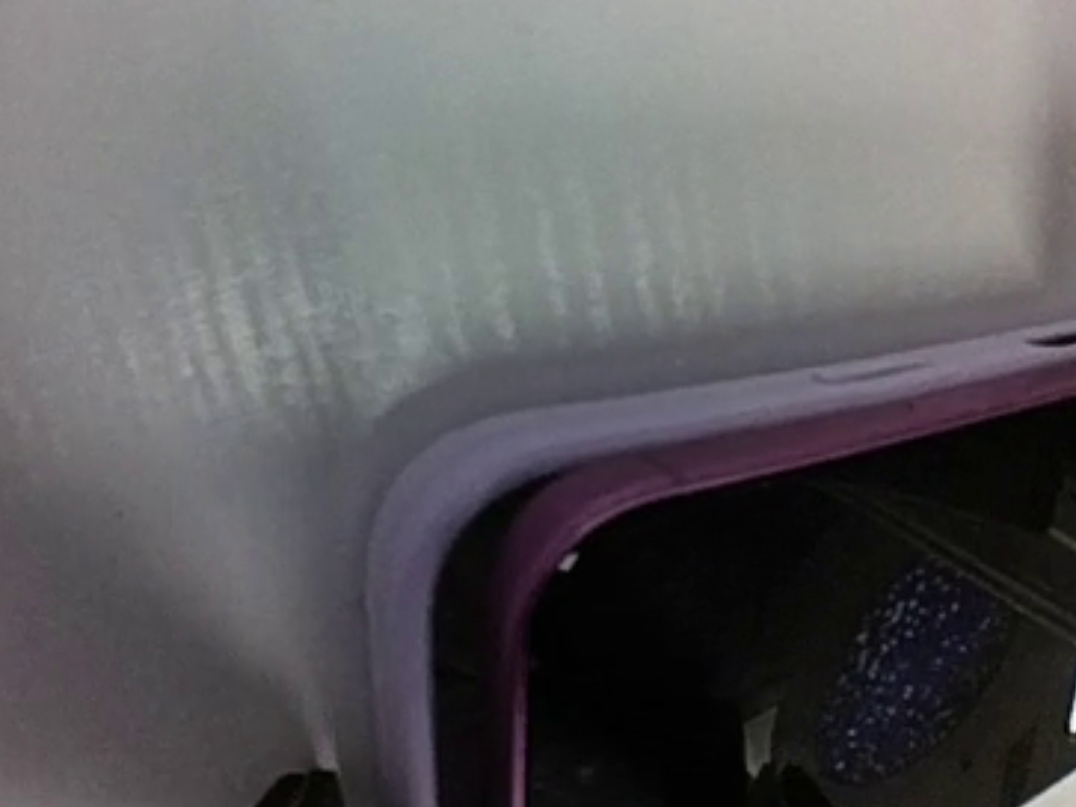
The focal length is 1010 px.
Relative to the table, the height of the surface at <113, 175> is 0 millimetres.
